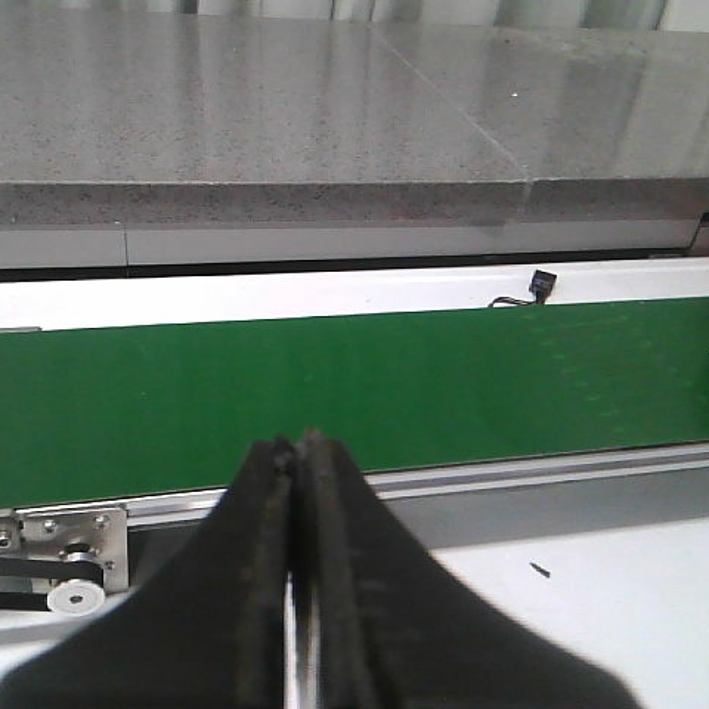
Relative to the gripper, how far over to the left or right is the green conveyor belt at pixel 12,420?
Just about 15.3 cm to the left.
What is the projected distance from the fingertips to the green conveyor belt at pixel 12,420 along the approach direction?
It's 26.9 cm.
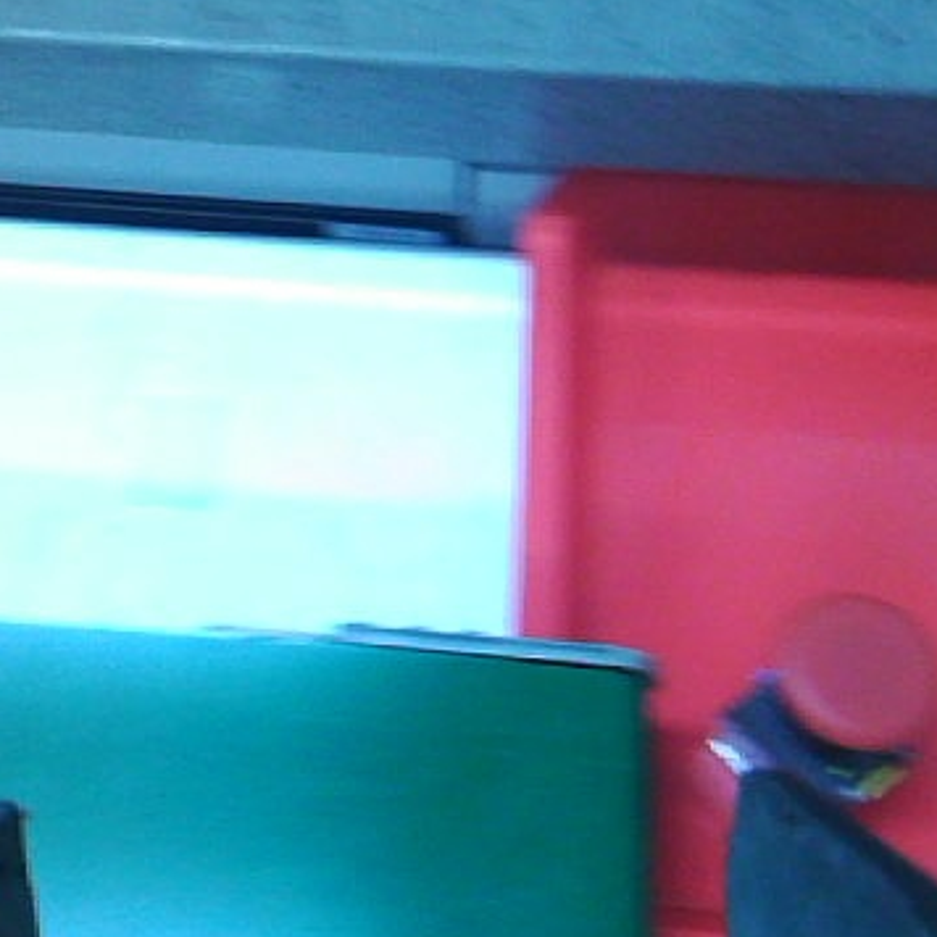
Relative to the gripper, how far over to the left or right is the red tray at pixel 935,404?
Just about 17.8 cm to the right.
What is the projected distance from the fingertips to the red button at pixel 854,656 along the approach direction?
It's 16.9 cm.
